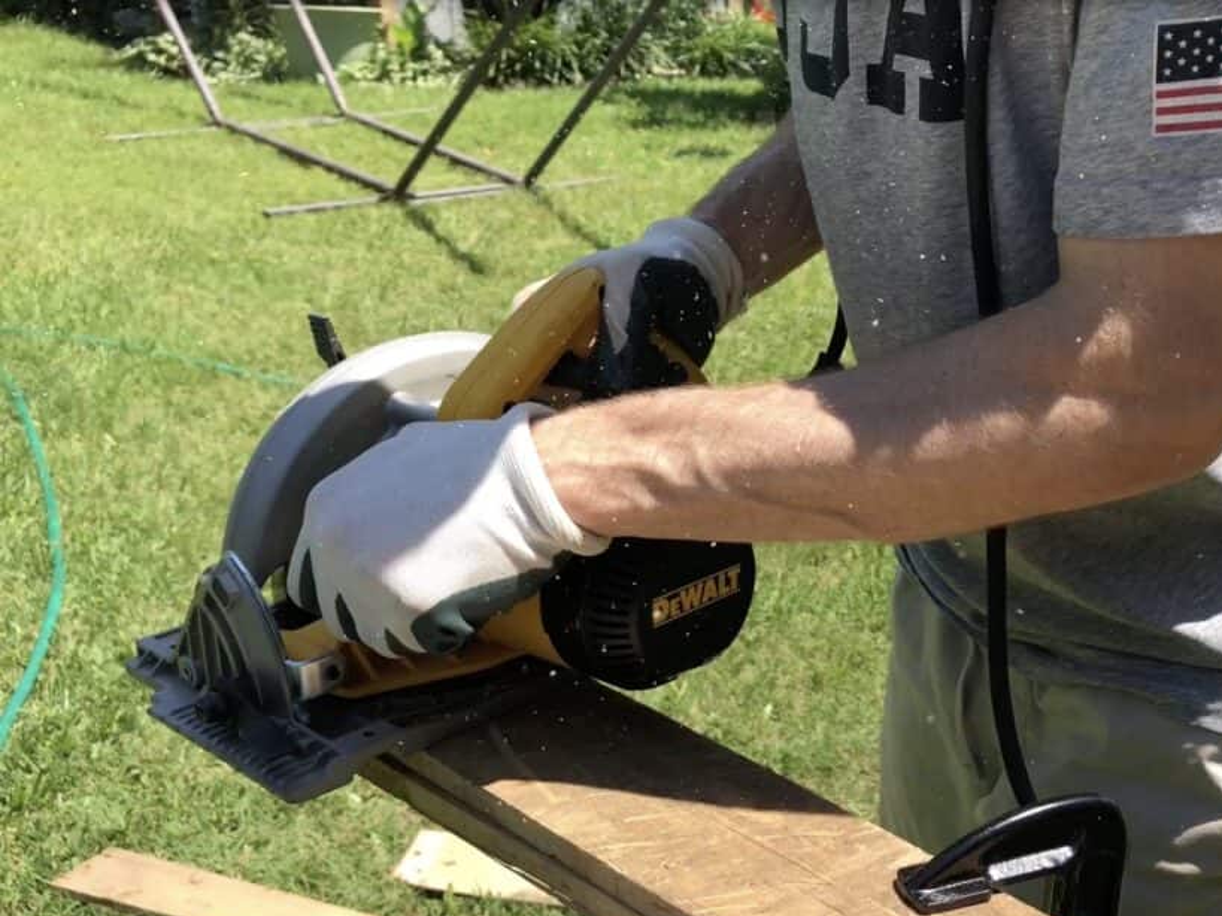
The breadth of the circular saw is about 22.9 centimetres.
The estimated width of the white work glove at (431, 534) is 13.6 centimetres.
